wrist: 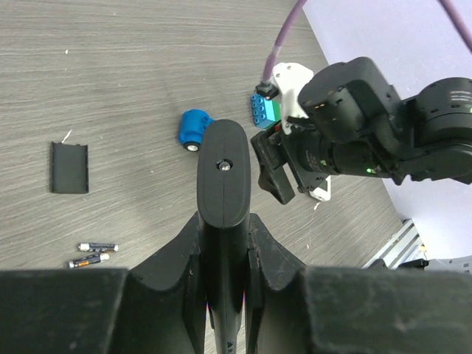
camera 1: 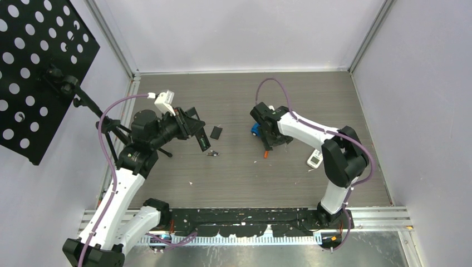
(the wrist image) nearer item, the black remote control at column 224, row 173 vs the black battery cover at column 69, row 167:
the black remote control
